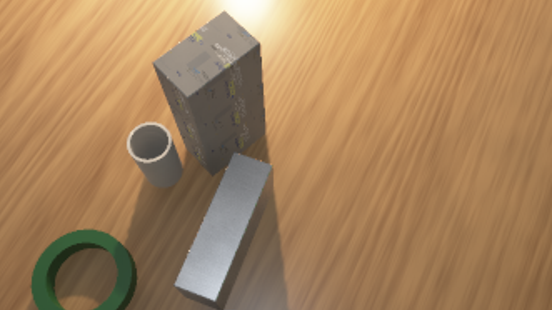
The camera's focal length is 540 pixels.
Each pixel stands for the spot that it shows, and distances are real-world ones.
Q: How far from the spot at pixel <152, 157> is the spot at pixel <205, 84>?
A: 19.6 cm.
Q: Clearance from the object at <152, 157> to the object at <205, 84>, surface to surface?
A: 1.4 cm.
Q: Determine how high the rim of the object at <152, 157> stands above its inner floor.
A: 7.5 cm.
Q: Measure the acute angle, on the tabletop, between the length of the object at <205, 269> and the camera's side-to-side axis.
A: 69°.
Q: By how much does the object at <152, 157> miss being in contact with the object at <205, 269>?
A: 6.3 cm.
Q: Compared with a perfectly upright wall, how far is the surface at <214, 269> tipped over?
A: 90°.
